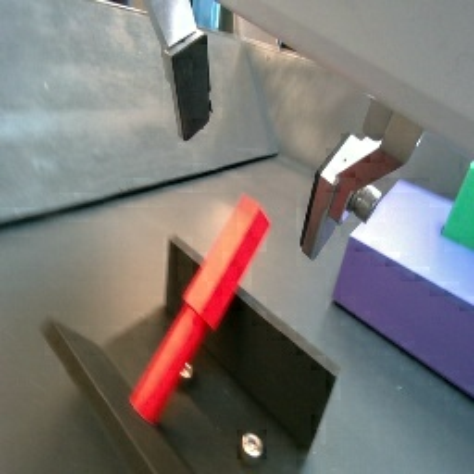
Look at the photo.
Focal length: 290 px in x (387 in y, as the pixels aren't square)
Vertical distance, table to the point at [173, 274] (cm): 3.0
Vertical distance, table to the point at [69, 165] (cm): 2.9
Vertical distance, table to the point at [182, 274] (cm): 3.5
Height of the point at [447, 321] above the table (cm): 3.6
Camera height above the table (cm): 14.4
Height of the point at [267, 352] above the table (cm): 3.4
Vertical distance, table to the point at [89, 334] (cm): 0.0
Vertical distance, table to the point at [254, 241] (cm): 7.2
